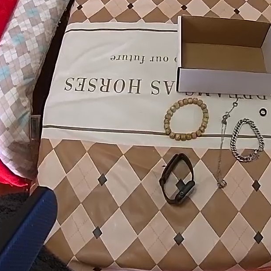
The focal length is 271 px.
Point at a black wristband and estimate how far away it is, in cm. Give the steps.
Position in the image: (177, 184)
Opposite edges: (163, 193), (192, 164)
Size in the image = √((192 − 163)² + (193 − 164)²) = 41 px
Actual size ≈ 6.4 cm
Depth = focal length × actual size ÷ size in the image = 271 × 6.4 ÷ 41 = 42.3 cm
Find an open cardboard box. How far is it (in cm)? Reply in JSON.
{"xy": [228, 58], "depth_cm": 51.6}
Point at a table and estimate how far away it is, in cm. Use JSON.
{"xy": [120, 225], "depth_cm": 37.3}
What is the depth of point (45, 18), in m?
0.580
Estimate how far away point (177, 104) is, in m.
0.462
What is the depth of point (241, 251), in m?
0.355
